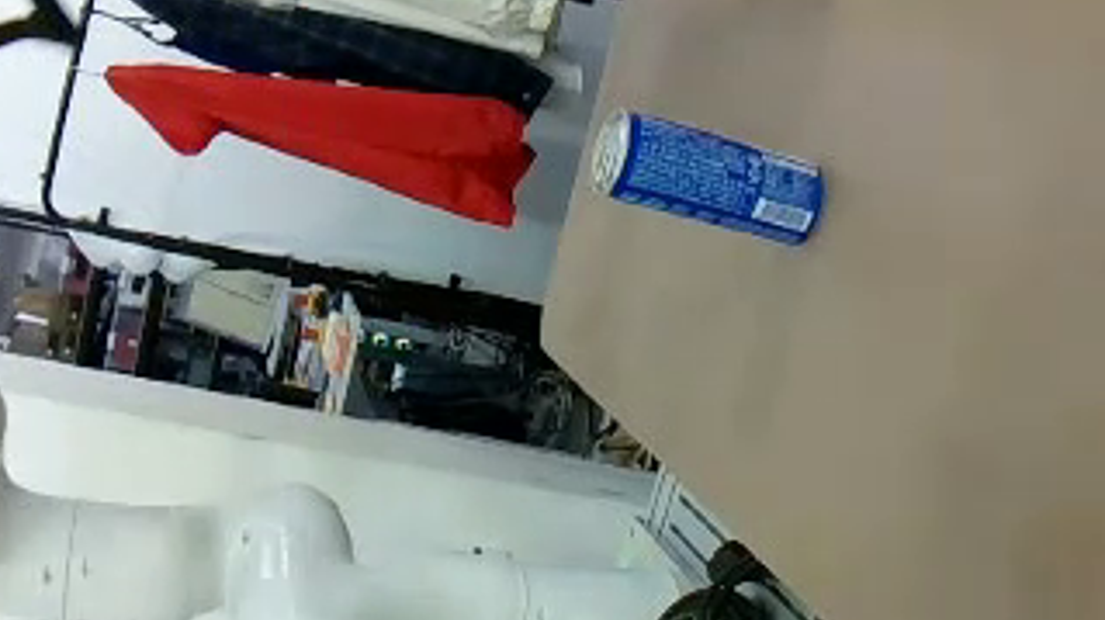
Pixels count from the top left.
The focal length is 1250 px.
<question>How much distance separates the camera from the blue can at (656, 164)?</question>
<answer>approximately 695 millimeters</answer>
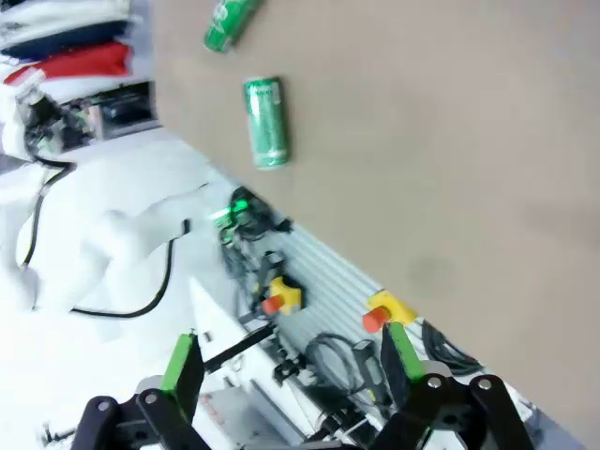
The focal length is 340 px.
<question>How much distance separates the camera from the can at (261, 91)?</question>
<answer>approximately 442 millimeters</answer>
